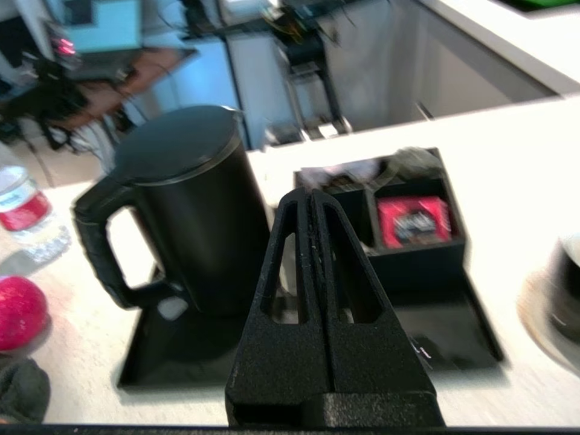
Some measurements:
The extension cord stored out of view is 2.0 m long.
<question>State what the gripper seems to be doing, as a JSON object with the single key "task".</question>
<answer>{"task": "reaching toward items on a black tray"}</answer>
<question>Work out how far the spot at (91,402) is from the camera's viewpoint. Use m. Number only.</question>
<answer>0.377</answer>
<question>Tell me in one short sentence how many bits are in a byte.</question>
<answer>A byte has eight bits.</answer>
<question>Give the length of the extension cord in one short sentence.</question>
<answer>The extension cord is 2.0 m long.</answer>
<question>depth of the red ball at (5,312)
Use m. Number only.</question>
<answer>0.397</answer>
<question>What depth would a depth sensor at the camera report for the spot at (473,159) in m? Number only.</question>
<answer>0.589</answer>
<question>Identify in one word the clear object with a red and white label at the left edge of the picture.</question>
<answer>Bottle</answer>
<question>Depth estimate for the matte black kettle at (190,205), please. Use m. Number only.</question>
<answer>0.326</answer>
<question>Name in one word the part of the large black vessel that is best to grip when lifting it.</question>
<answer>Handle</answer>
